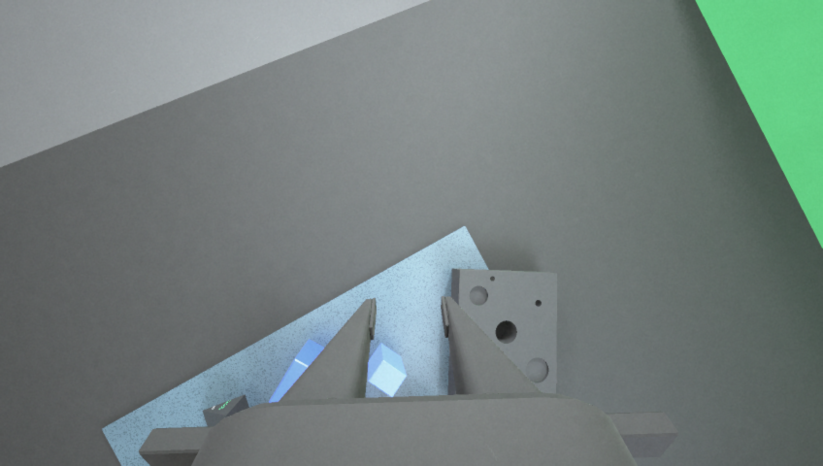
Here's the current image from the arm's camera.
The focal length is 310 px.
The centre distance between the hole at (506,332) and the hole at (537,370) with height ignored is 4.9 centimetres.
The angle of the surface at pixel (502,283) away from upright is 90°.
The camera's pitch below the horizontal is 81°.
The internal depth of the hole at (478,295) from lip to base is 0.4 centimetres.
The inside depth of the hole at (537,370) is 0.3 centimetres.
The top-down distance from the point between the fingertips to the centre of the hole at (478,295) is 9.3 centimetres.
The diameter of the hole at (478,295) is 1.9 centimetres.
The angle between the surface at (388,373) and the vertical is 89°.
